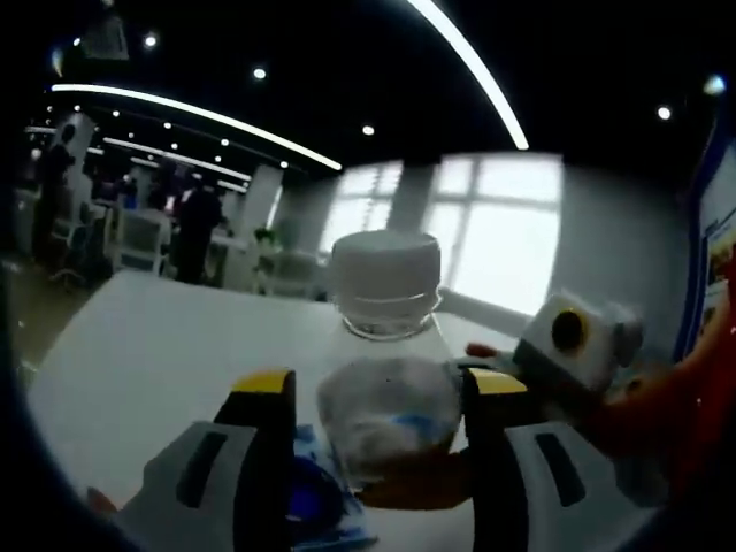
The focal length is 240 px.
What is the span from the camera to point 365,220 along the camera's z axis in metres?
4.064

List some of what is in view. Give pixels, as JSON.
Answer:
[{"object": "white cap", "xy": [384, 276]}, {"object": "white bench", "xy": [150, 357]}]

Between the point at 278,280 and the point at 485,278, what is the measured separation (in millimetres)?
2238

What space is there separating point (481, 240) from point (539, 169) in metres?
1.130

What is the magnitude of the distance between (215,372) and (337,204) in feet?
15.232

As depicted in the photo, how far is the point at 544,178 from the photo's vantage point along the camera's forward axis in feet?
6.899

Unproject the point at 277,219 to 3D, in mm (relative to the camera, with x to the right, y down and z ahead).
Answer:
(-2511, -1274, 5675)

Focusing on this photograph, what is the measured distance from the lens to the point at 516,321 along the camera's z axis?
2.153m

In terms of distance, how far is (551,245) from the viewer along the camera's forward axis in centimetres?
200.6

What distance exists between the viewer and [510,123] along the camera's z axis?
1800mm

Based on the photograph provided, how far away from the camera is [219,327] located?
58.2 centimetres

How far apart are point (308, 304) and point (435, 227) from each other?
2.315 m

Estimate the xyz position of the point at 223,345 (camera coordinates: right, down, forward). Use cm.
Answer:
(-38.4, 18.8, 50.0)

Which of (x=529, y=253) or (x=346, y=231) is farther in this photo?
(x=346, y=231)

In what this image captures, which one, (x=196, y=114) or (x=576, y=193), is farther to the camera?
(x=196, y=114)

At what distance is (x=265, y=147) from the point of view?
4.372 metres

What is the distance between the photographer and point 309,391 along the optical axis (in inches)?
17.95

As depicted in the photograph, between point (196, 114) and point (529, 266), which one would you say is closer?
point (529, 266)
